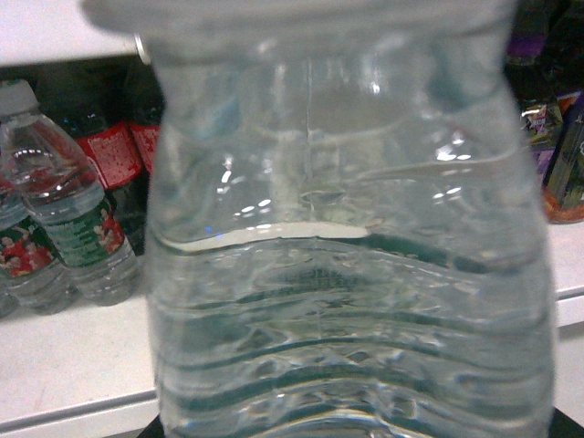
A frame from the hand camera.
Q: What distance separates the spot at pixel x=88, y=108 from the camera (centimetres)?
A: 33.8 centimetres
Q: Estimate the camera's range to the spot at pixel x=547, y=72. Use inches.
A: 13.7 inches
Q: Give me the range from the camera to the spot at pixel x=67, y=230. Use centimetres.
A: 31.4 centimetres
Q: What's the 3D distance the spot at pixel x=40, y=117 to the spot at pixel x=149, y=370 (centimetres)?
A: 23.1 centimetres
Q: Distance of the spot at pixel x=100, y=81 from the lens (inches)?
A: 13.7 inches
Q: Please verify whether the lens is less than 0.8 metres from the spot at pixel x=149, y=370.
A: yep
